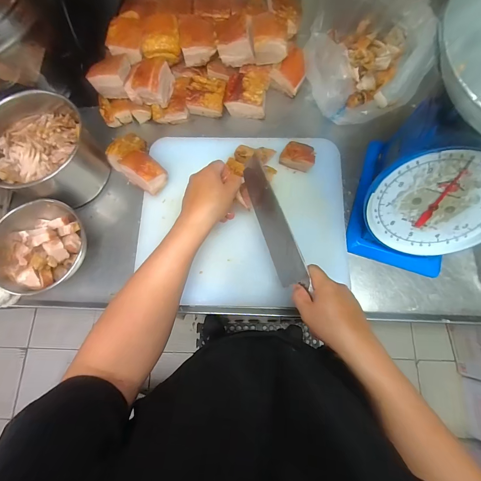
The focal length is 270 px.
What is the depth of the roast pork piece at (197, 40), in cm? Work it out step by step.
Endpoints: (196, 15), (196, 66)
Real size ≈ 11.1 cm
Apparent size = 66 − 15 = 51 px
Depth = focal length × real size ÷ apparent size = 270 × 11.1 ÷ 51 = 58.8 cm
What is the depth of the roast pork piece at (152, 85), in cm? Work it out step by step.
Endpoints: (124, 84), (174, 83)
Real size ≈ 10.3 cm
Apparent size = √((174 − 124)² + (84 − 83)²) = 50 px
Depth = focal length × real size ÷ apparent size = 270 × 10.3 ÷ 50 = 55.6 cm
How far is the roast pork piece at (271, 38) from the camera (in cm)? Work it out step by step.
Endpoints: (268, 11), (268, 64)
Real size ≈ 11.1 cm
Apparent size = 64 − 11 = 53 px
Depth = focal length × real size ÷ apparent size = 270 × 11.1 ÷ 53 = 56.5 cm
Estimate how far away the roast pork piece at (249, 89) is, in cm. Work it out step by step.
Endpoints: (247, 66), (247, 118)
Real size ≈ 11.7 cm
Apparent size = 118 − 66 = 52 px
Depth = focal length × real size ÷ apparent size = 270 × 11.7 ÷ 52 = 60.8 cm
